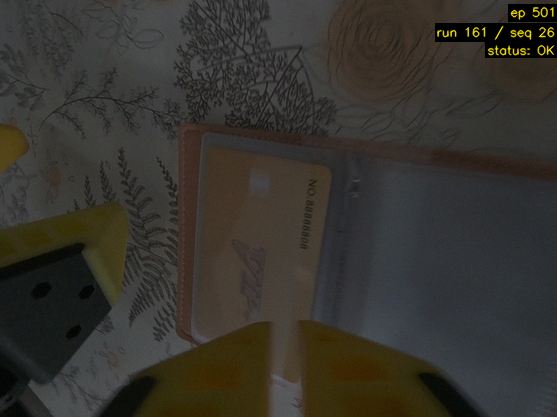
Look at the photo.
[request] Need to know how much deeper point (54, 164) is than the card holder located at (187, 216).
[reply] Just about 0.057 metres.
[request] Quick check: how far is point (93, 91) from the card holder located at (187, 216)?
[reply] ~0.094 metres
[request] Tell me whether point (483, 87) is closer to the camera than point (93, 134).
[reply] yes
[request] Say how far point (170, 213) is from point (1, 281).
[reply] Roughly 0.077 metres.
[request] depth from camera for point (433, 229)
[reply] It's 0.106 metres away.
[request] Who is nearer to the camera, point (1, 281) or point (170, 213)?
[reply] Should be point (1, 281).
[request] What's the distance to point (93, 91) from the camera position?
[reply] Estimated at 0.184 metres.
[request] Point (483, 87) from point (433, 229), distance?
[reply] Around 0.043 metres, point to point.
